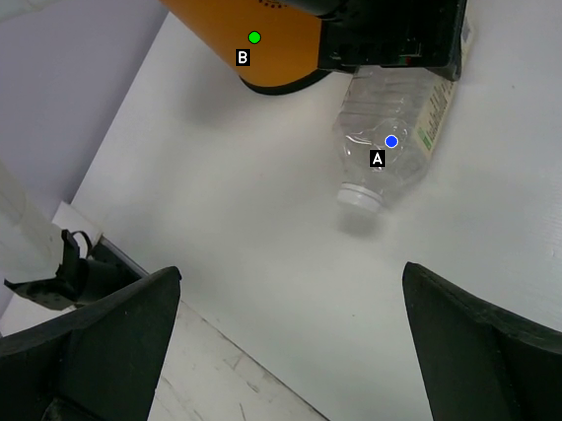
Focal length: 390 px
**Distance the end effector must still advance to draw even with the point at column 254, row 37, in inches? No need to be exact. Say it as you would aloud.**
Thirteen inches

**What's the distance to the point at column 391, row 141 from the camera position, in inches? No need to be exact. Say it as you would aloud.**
Thirteen inches

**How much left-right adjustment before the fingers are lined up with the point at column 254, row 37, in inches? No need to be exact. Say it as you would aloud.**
Two inches left

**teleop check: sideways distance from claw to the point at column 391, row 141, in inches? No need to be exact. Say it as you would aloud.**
Three inches right

